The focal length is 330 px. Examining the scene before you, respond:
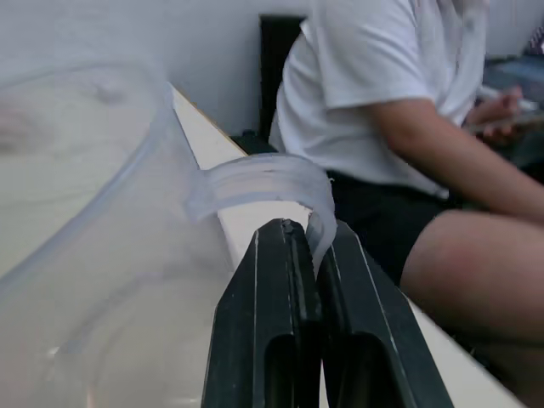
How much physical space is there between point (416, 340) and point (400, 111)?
510 mm

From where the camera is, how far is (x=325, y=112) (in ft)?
2.05

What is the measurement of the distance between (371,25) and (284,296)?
1.822ft

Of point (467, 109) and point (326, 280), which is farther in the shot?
point (467, 109)

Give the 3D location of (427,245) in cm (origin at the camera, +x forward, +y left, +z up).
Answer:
(39.3, -18.5, -5.2)

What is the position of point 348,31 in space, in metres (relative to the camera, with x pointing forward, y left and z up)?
(0.528, -0.122, 0.273)

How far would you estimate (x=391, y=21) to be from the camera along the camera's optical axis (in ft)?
1.66

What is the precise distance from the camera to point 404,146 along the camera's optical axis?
516mm

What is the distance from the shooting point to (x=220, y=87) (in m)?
1.09

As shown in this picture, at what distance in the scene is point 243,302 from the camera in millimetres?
61

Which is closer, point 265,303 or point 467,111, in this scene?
point 265,303

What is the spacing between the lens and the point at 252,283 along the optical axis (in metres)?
0.06

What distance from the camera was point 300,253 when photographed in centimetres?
7.1

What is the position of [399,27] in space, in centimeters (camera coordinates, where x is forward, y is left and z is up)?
(50.9, -19.7, 26.9)

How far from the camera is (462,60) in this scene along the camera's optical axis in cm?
65.9

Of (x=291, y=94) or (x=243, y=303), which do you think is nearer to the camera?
(x=243, y=303)

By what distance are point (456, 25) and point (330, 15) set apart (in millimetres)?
259

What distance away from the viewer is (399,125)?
0.51 metres

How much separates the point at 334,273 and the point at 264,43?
1085 millimetres
